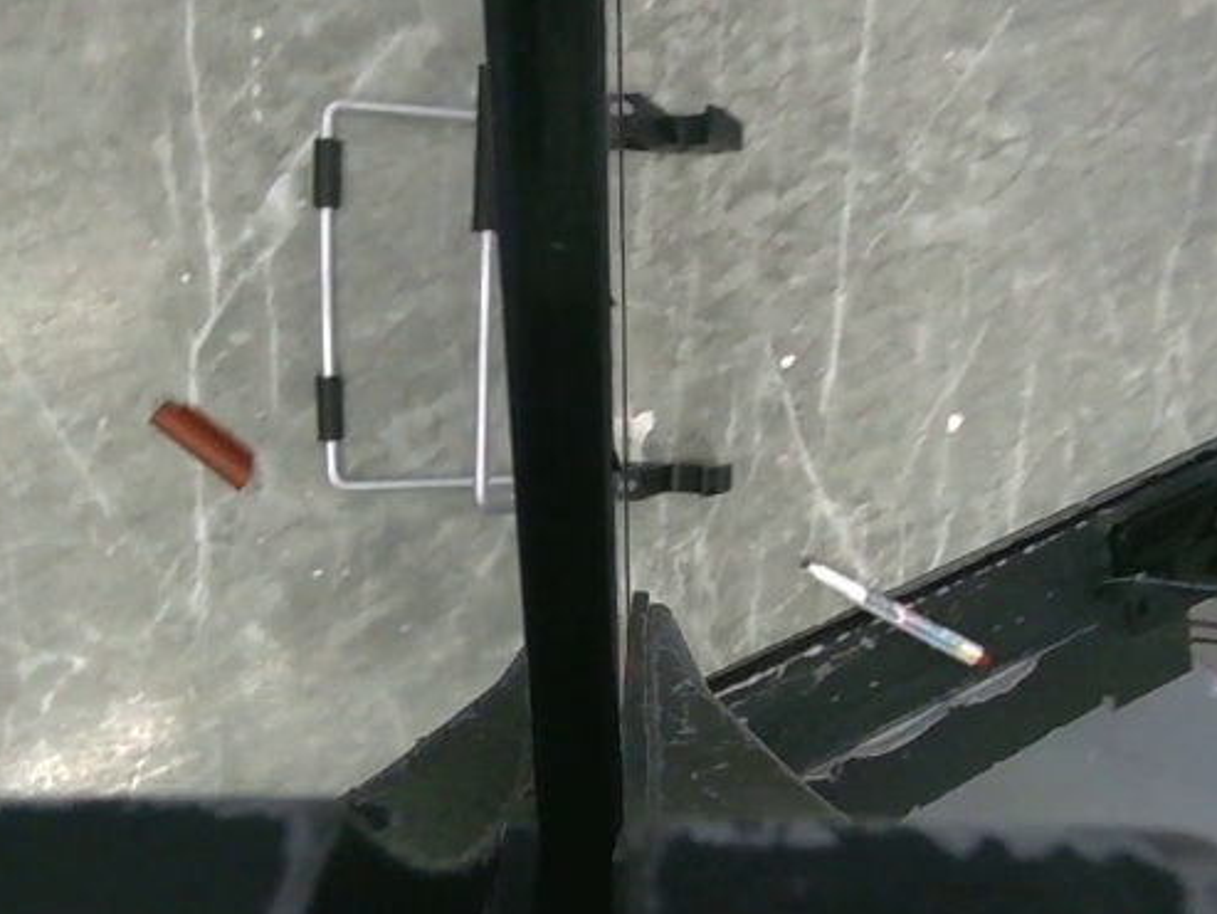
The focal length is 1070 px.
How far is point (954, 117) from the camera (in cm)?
52.9
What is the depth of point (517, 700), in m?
0.100
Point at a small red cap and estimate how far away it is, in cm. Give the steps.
Location: (203, 443)
Endpoints: (161, 405), (253, 477)
Span in the image = √((253 − 161)² + (477 − 405)²) = 117 px
Actual span ≈ 4.2 cm
Distance from the camera = focal length × actual span ÷ span in the image = 1070 × 4.2 ÷ 117 = 38.4 cm
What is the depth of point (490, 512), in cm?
46.5
